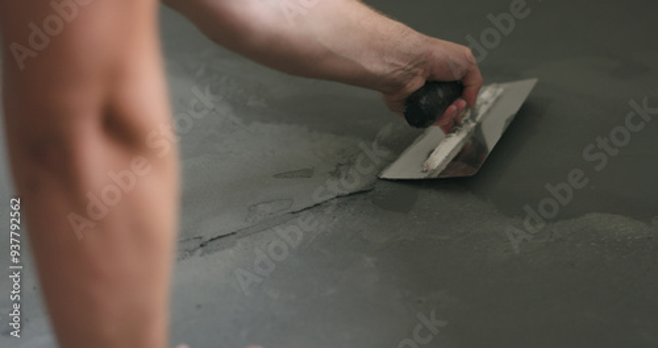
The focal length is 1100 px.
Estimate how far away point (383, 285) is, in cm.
128.6
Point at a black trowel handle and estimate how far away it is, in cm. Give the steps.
Pixel: (430, 102)
Endpoints: (407, 119), (461, 82)
Span in the image = √((461 − 407)² + (119 − 82)²) = 65 px
Actual span ≈ 8.9 cm
Depth = focal length × actual span ÷ span in the image = 1100 × 8.9 ÷ 65 = 150.6 cm
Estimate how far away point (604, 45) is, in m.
1.74
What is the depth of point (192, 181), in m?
1.51
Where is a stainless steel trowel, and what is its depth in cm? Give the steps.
Pixel: (462, 135)
Endpoints: (380, 177), (536, 79)
Span in the image = √((536 − 380)² + (177 − 79)²) = 184 px
Actual span ≈ 25.4 cm
Depth = focal length × actual span ÷ span in the image = 1100 × 25.4 ÷ 184 = 151.8 cm
